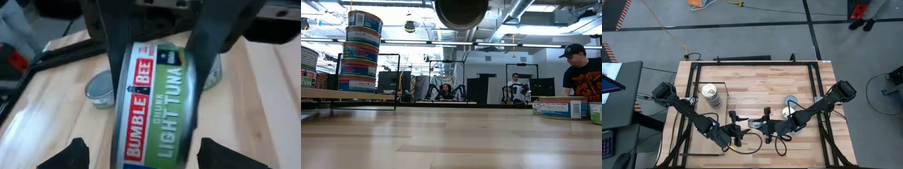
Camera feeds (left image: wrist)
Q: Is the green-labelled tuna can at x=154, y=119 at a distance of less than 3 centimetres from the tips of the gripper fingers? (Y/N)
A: Y
